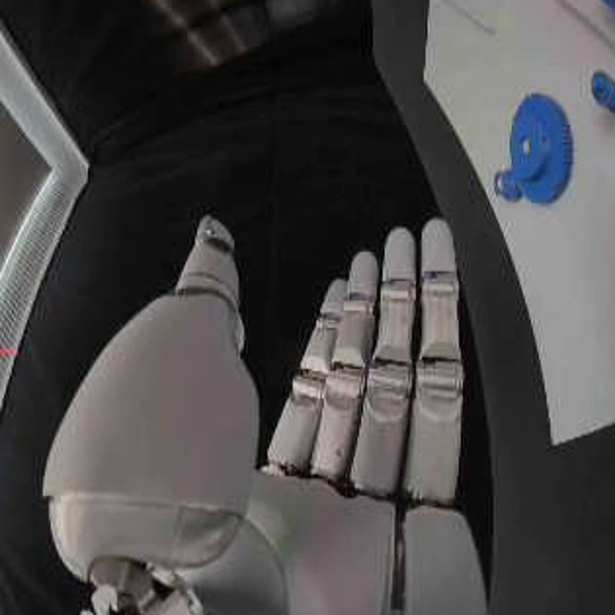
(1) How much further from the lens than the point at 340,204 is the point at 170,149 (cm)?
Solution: 30.9cm
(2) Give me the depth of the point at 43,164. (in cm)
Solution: 96.1cm
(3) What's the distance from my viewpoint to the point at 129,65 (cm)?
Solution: 92.4cm
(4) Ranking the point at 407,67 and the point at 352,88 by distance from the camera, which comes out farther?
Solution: The point at 352,88
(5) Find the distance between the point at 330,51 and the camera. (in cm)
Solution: 99.9cm
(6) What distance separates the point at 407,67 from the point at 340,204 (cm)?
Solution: 49.0cm
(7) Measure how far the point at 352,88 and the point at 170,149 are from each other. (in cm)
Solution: 94.0cm
